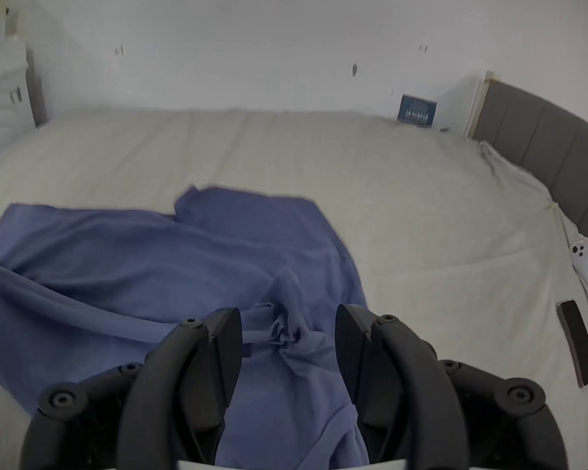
Tell me the distance from the viewpoint to pixel (294,396). In cm, please. Digits only.
17.1
Looking at this photo, is pixel (327,356) farther from the camera than pixel (249,308)?
No.
Okay, pixel (406,209) versus pixel (411,322): which one's closer to the camera?
pixel (411,322)
How far back from the lens is pixel (251,74), in cm? Digits only.
73.2
distance from camera to pixel (454,74), in cm? Digits only.
69.6
